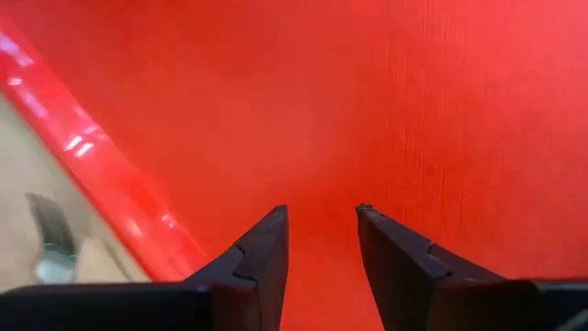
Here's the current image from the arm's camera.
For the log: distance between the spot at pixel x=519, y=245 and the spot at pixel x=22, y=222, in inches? 11.5 inches.
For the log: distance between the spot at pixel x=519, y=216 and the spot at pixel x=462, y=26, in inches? 3.4 inches.
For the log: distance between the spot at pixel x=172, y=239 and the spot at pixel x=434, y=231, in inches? 5.4 inches.
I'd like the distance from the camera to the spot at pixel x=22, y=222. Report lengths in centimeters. 20.1 centimeters.
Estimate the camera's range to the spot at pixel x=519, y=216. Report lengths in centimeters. 12.8 centimeters.
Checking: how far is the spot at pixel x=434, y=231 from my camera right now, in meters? 0.136 meters.
